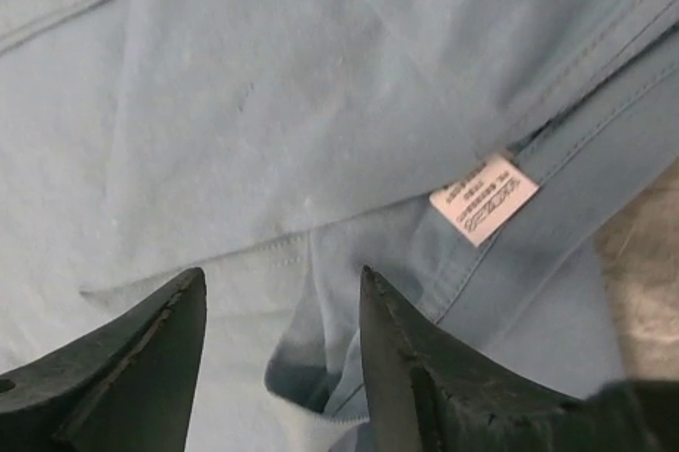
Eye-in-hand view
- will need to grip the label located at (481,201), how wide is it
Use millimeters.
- 16 mm
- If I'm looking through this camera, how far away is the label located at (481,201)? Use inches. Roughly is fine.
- 6 in
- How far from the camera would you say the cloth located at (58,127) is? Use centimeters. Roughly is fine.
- 25 cm
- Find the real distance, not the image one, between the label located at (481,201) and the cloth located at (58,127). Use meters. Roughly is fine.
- 0.18 m
